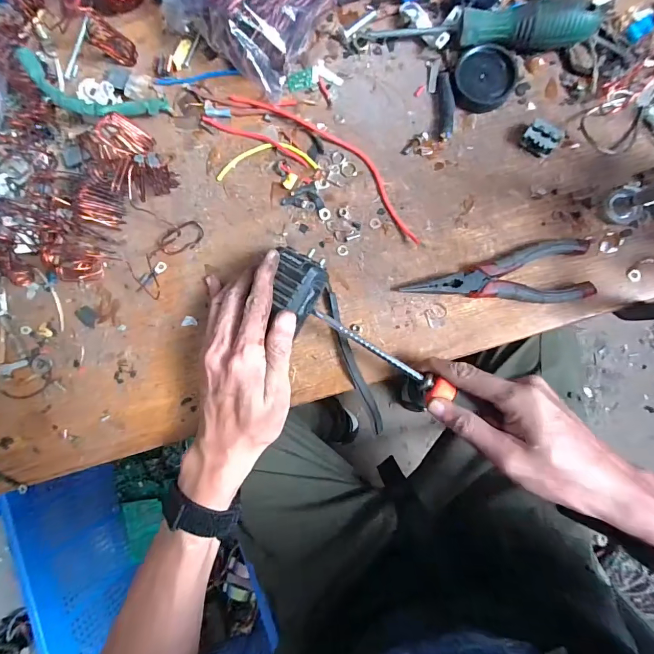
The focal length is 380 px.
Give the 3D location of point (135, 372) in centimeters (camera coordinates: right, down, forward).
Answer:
(-18.2, 4.3, 35.9)

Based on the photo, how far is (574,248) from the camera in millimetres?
316

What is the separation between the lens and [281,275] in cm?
30.2

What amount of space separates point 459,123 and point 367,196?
0.343 ft

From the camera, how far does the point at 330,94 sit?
35.0 cm

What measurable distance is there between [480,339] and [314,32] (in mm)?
321

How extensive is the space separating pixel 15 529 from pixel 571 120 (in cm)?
107.8

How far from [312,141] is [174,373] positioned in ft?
0.827

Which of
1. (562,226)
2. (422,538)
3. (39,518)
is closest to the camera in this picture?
(562,226)

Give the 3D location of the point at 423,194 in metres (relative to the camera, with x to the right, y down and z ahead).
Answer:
(0.088, -0.120, 0.342)

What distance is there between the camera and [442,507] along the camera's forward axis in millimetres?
473

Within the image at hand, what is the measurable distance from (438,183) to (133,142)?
0.280 meters

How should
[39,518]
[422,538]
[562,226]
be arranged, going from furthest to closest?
[39,518]
[422,538]
[562,226]

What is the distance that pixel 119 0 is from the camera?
1.182 ft

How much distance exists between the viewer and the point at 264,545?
1.544ft

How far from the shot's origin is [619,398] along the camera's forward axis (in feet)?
3.157

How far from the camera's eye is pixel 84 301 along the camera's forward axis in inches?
14.31

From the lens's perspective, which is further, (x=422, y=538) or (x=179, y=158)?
(x=422, y=538)

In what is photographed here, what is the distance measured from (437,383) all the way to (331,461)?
294 millimetres

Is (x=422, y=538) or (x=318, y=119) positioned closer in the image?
(x=318, y=119)

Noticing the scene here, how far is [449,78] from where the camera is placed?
330 mm

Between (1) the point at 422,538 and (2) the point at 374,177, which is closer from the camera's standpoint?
(2) the point at 374,177

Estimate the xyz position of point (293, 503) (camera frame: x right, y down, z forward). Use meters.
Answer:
(-0.044, 0.227, 0.486)
